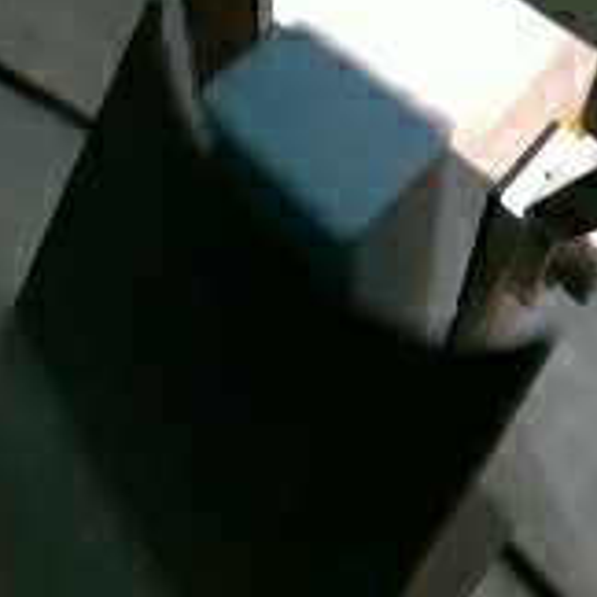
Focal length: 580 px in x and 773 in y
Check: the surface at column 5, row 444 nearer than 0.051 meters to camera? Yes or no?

No

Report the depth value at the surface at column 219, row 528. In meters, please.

0.118

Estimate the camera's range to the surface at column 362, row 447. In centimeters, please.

10.5

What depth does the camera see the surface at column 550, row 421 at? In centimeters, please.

33.8

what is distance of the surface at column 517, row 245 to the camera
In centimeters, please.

10.6

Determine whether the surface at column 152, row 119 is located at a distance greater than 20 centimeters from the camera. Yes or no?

No

